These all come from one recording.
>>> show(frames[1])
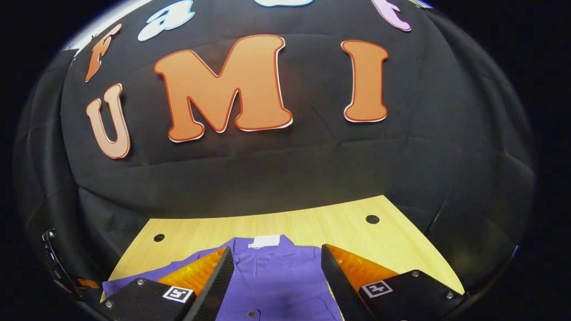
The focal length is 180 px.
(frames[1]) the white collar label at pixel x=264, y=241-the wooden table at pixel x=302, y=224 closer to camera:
The white collar label
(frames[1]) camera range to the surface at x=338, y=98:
44.7 cm
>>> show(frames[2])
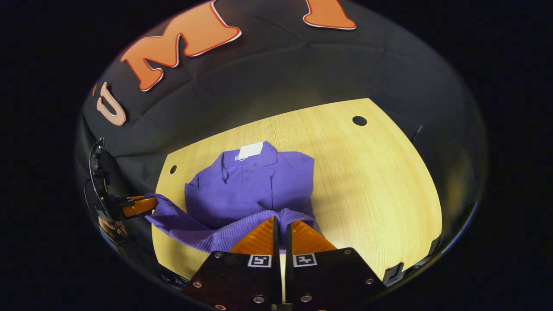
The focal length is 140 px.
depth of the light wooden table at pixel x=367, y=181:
29.9 cm
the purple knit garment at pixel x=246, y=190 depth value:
37.3 cm
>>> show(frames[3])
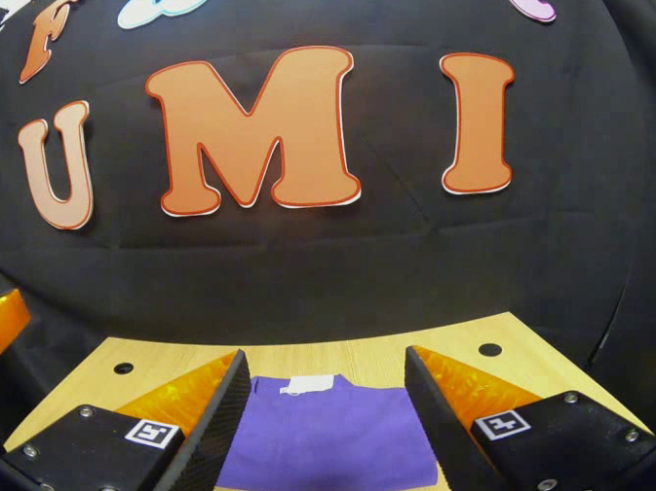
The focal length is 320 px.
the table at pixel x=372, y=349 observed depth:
67.6 cm
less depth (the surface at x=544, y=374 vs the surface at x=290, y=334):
The surface at x=544, y=374
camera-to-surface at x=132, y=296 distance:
59.7 cm
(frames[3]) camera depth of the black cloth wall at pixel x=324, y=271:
60.3 cm
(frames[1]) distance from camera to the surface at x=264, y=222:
62.2 cm
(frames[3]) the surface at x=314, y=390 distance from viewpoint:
53.9 cm
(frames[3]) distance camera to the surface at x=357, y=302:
65.1 cm
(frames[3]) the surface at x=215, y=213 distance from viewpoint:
52.1 cm
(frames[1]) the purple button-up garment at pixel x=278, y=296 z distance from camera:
29.8 cm
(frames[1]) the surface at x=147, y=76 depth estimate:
32.5 cm
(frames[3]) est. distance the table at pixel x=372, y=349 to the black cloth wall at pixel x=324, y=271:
25.0 cm
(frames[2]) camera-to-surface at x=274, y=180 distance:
37.2 cm
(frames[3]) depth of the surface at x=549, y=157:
51.6 cm
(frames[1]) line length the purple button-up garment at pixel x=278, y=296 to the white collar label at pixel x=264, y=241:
22.6 cm
